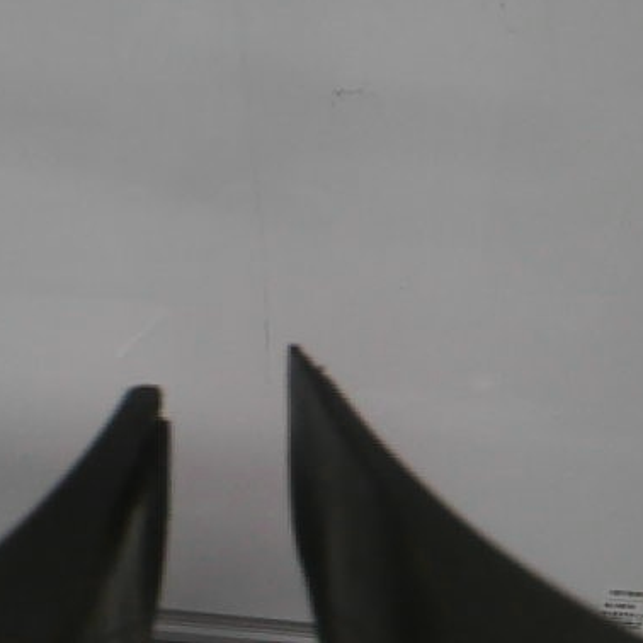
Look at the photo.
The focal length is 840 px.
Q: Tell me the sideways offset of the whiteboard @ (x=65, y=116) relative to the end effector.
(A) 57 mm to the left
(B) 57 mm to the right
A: (A)
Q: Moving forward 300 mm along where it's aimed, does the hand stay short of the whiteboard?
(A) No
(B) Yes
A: (A)
